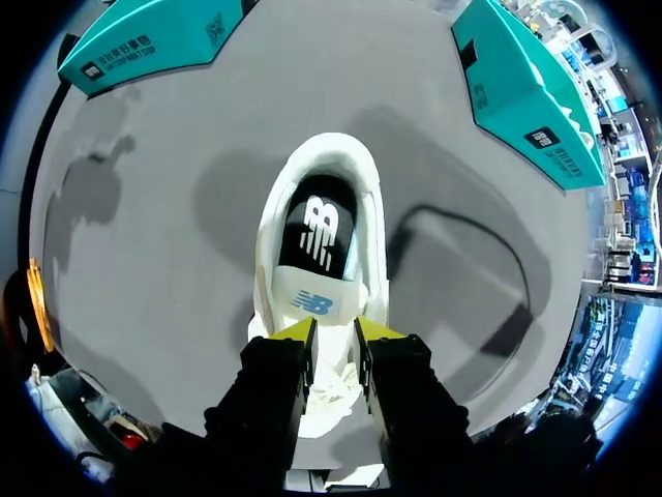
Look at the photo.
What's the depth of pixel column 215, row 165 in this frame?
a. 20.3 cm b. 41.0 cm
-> a. 20.3 cm
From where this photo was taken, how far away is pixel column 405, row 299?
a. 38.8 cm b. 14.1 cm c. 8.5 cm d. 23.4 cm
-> d. 23.4 cm
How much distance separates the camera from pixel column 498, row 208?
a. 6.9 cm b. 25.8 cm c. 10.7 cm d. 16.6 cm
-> b. 25.8 cm
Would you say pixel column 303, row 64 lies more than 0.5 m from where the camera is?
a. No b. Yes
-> a. No
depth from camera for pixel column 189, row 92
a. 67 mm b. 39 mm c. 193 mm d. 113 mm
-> c. 193 mm
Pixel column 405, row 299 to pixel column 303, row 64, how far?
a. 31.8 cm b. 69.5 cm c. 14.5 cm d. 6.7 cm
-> a. 31.8 cm
